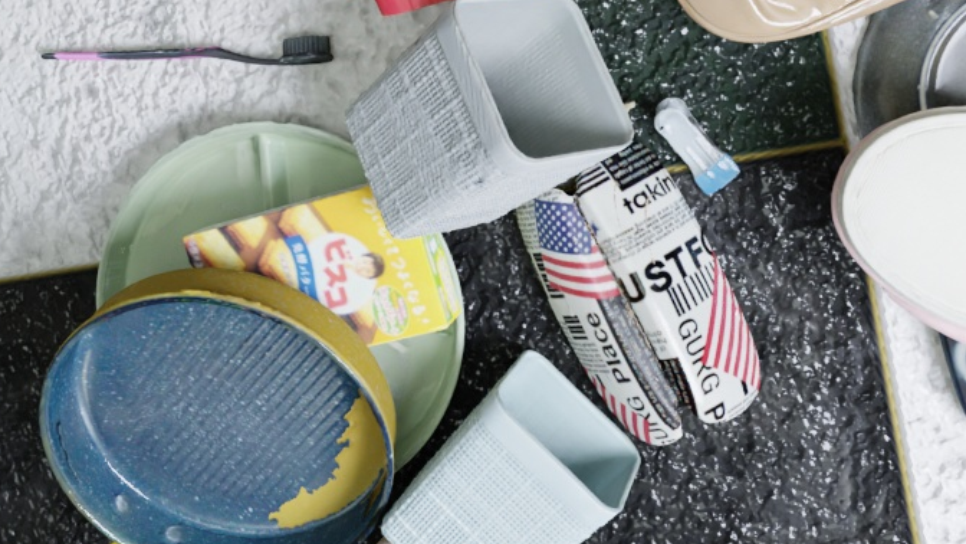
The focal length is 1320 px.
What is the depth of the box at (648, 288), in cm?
72.9
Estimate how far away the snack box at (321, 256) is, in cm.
74.1
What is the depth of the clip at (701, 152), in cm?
72.3
